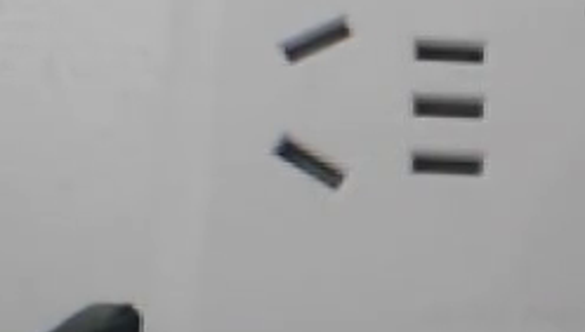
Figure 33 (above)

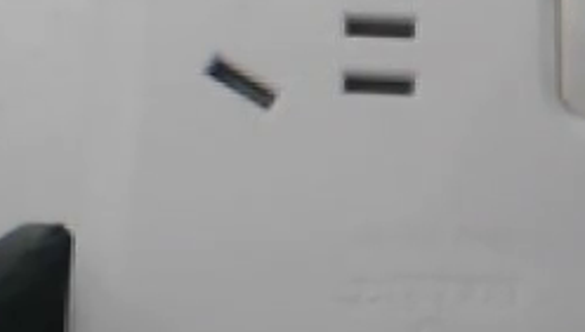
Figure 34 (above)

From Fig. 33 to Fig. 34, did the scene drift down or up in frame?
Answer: up
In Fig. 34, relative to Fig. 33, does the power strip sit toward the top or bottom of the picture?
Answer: top
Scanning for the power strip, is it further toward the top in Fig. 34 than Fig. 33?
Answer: yes
